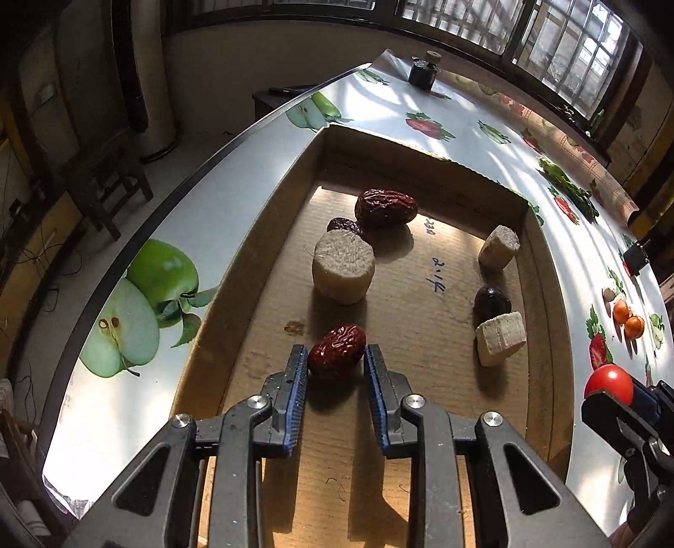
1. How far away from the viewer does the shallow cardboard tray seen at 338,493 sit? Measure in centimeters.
9.5
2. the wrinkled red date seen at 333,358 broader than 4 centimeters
No
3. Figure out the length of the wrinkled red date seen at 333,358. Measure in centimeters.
3.0
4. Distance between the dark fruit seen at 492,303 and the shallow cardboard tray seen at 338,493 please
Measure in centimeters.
14.0
